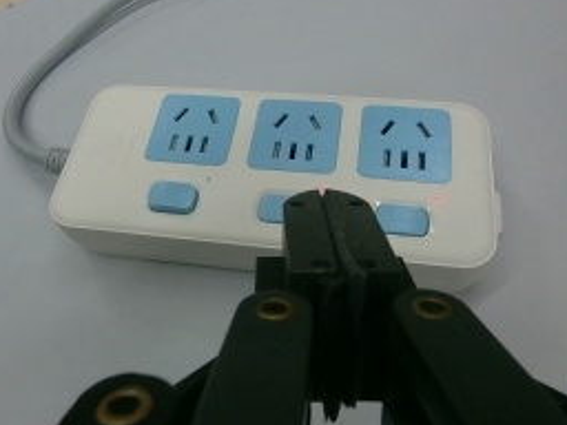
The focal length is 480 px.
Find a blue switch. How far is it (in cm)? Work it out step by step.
Position in the image: (171, 198)
Opposite edges: (149, 198), (198, 198)
Size in pixels = 198 - 149 = 49 px
Actual size ≈ 1.9 cm
Distance from the camera = focal length × actual size / size in pixels = 480 × 1.9 / 49 = 18.6 cm
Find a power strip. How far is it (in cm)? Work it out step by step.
Position in the image: (191, 162)
Opposite edges: (69, 158), (499, 201)
Size in pixels = √((499 - 69)² + (201 - 158)²) = 432 px
Actual size ≈ 16.6 cm
Distance from the camera = focal length × actual size / size in pixels = 480 × 16.6 / 432 = 18.4 cm
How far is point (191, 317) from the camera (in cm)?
18.8
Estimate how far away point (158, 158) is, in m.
0.190
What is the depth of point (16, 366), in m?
0.184
